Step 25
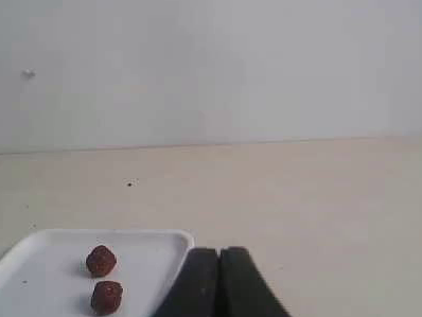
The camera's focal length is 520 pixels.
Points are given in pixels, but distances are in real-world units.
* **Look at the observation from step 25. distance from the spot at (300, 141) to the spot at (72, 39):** 32.6 cm
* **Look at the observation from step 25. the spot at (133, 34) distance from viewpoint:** 66.2 cm
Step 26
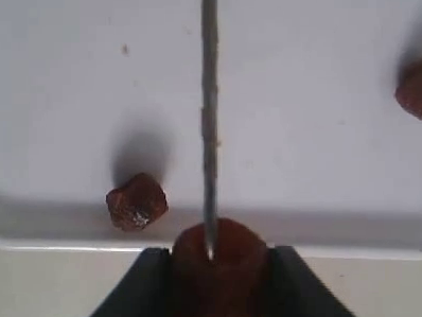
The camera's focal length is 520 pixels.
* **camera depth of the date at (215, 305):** 10.4 cm
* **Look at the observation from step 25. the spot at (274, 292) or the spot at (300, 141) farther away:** the spot at (300, 141)
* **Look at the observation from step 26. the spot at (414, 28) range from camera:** 22.0 cm
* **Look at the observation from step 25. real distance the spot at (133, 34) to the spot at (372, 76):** 30.2 cm
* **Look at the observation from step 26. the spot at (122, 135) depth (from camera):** 22.7 cm
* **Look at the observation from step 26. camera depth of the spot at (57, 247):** 23.7 cm
